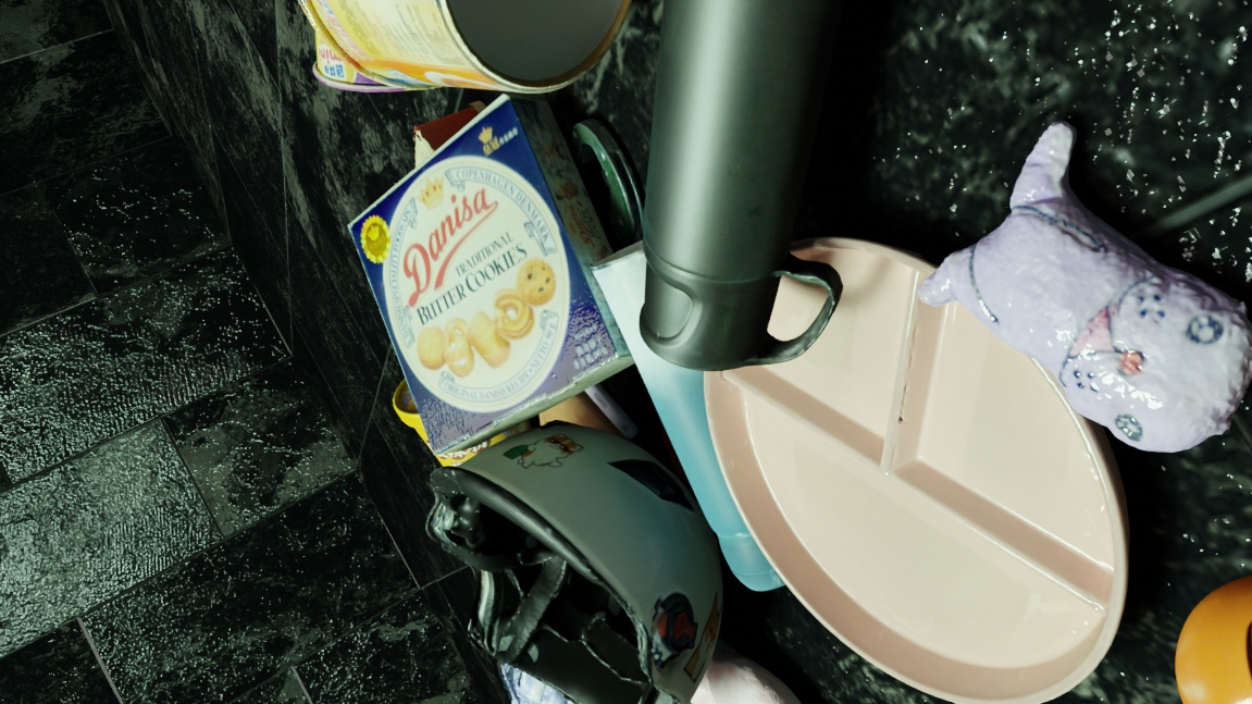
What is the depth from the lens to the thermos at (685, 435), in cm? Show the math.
Edges: (617, 254), (769, 590)
Physical size parallel to the image plane ≈ 21.6 cm
Apparent size = √((769 − 617)² + (590 − 254)²) = 369 px
Focal length ≈ 1000 px
Depth = focal length × physical size ÷ apparent size = 1000 × 21.6 ÷ 369 = 58.5 cm
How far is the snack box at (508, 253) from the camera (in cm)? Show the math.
Edges: (447, 141), (552, 406)
Physical size parallel to the image plane ≈ 18.9 cm
Apparent size = √((552 − 447)² + (406 − 141)²) = 285 px
Depth = focal length × physical size ÷ apparent size = 1000 × 18.9 ÷ 285 = 66.3 cm
